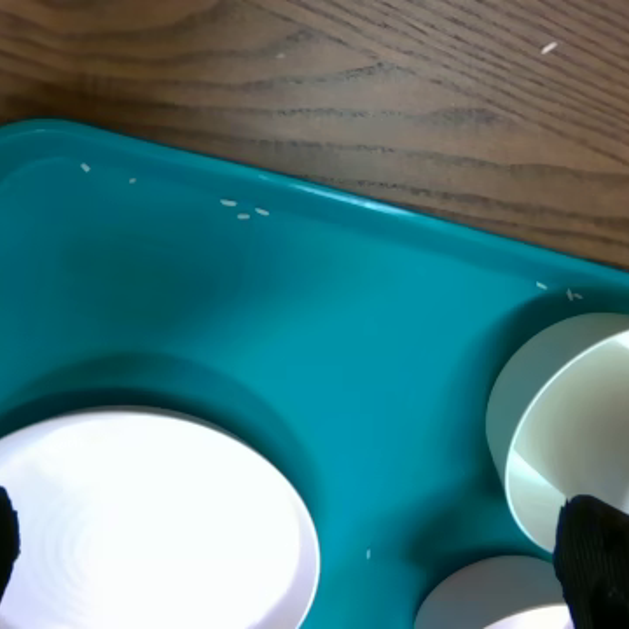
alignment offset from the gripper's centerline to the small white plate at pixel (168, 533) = left: 6.0 centimeters and down: 15.3 centimeters
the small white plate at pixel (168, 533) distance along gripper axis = 13.8 centimeters
